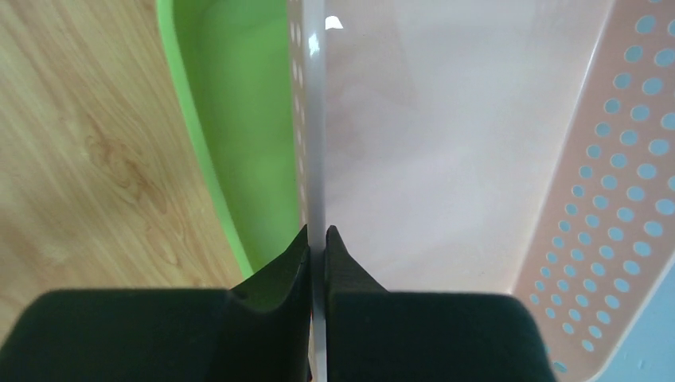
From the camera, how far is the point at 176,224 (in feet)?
1.008

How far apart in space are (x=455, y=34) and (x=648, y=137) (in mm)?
132

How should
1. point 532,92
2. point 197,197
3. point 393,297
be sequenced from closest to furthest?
1. point 393,297
2. point 532,92
3. point 197,197

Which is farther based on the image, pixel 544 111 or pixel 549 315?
pixel 549 315

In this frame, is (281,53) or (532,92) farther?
(281,53)

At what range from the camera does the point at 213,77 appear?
288mm

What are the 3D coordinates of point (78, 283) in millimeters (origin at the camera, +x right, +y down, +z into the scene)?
(-212, 78, 280)

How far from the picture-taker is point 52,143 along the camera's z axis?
247mm

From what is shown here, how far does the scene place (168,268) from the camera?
1.031 ft

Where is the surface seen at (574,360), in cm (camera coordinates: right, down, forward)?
(18.3, 13.0, 25.8)

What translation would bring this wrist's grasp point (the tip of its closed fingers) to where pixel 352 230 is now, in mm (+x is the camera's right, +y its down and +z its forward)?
(17, 7, 69)

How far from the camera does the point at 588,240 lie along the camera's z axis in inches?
9.41

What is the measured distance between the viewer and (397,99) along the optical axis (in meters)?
0.192

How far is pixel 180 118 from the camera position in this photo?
28.5 centimetres

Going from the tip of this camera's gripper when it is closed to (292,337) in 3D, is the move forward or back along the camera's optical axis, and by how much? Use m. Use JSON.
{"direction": "back", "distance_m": 0.080}

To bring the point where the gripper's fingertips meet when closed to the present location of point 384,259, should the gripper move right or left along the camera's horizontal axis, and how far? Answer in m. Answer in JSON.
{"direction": "right", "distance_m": 0.041}

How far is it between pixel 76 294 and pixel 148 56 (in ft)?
0.920

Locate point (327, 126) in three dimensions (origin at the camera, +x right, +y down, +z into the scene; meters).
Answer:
(-0.004, -0.034, 0.186)

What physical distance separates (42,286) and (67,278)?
0.016m

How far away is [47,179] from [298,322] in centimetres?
27.3

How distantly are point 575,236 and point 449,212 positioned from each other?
0.320 feet

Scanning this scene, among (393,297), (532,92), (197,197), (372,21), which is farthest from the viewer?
(197,197)

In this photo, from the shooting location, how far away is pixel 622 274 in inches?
8.78

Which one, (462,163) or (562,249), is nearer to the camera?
(462,163)

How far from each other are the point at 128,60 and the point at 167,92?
0.112 feet

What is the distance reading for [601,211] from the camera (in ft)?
0.750

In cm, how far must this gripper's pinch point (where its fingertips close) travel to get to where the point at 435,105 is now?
10.8
